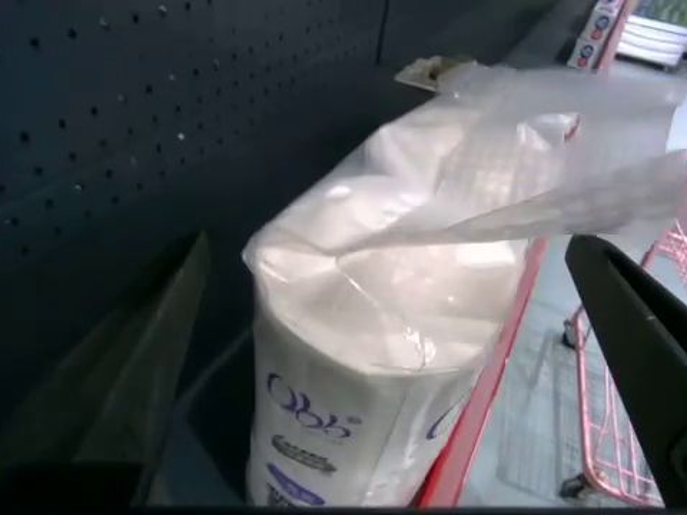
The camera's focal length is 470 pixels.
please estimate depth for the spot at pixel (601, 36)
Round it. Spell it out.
seventy-eight centimetres
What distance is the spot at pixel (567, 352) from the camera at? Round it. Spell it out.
one hundred forty-six centimetres
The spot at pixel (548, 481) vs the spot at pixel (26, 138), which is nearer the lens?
the spot at pixel (26, 138)
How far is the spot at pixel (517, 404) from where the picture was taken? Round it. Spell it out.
one hundred thirty-two centimetres
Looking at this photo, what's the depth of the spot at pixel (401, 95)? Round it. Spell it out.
sixty-three centimetres
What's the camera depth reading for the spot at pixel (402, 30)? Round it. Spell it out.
seventy-five centimetres
